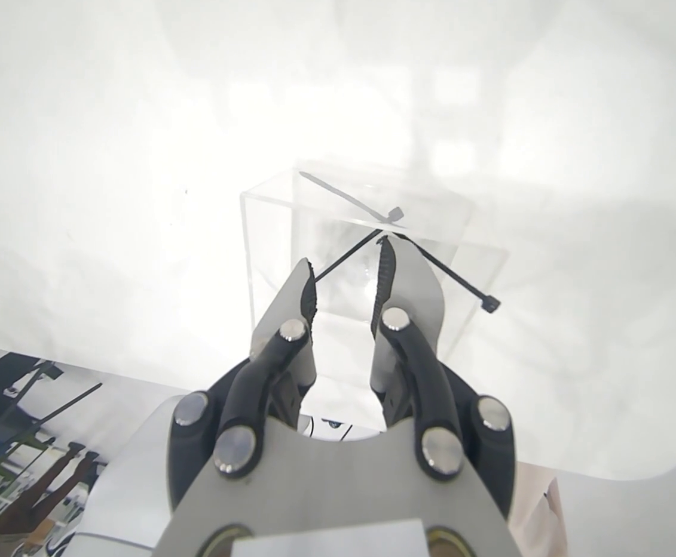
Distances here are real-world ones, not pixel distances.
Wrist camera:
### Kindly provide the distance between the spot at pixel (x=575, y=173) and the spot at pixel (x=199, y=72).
152 millimeters

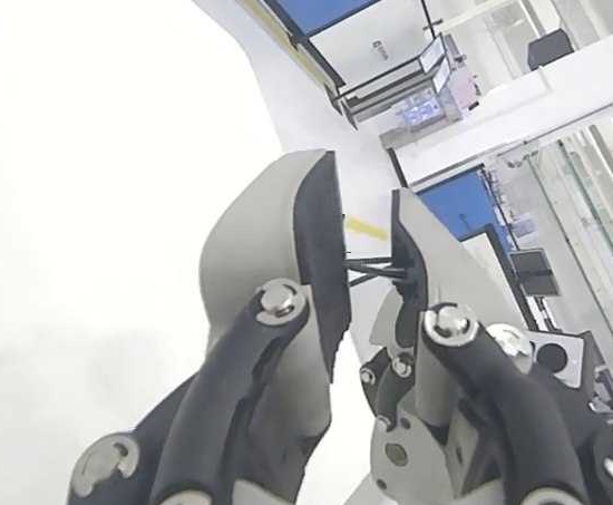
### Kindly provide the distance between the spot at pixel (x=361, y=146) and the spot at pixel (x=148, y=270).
3907 millimeters

